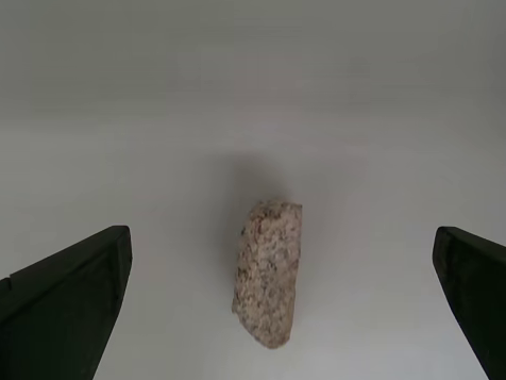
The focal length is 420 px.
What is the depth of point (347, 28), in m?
0.199
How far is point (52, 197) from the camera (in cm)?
19.3
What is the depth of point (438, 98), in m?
0.204
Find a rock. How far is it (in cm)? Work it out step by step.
Pixel: (268, 270)
Endpoints: (259, 342), (274, 200)
Apparent span = √((274 - 259)² + (342 - 200)²) = 143 px
Actual span ≈ 6.0 cm
Distance from the camera = focal length · actual span / apparent span = 420 · 6.0 / 143 = 17.6 cm
